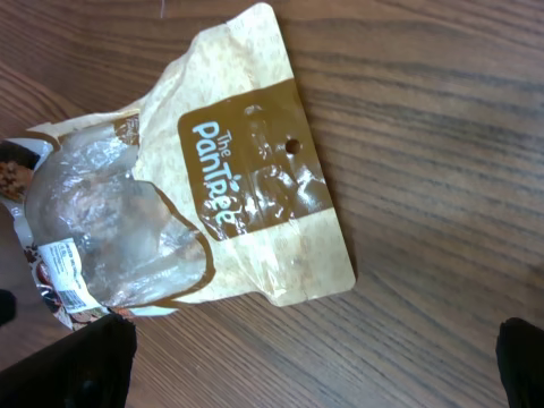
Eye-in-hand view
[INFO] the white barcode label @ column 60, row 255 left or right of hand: left
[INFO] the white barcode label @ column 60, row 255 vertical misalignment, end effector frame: down 2.1 in
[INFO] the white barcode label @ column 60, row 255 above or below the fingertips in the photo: above
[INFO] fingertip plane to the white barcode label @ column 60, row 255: 4.8 in
